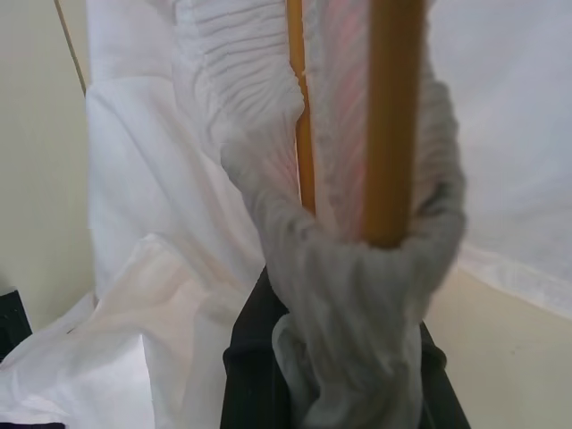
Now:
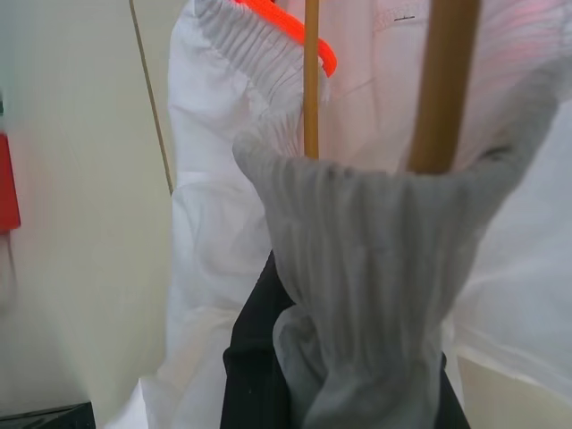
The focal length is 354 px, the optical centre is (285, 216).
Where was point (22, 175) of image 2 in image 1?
out of view
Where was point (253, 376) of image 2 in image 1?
on the gripper
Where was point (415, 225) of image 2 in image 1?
moved
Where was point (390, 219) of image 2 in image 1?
moved
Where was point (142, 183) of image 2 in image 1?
[30, 27]
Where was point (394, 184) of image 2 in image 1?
moved
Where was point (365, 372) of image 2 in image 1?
on the gripper
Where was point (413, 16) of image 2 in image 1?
out of view
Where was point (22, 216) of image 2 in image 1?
out of view
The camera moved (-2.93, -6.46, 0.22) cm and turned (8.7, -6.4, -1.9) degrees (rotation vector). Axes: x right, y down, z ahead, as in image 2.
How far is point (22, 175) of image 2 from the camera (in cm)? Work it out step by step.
Same point in image 1: out of view, so can't triangulate
Depth by eye ≈ 34.6 cm
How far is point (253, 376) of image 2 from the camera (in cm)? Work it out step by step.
Same point in image 1: it moves with the camera, so can't triangulate
Depth by eye ≈ 6.2 cm
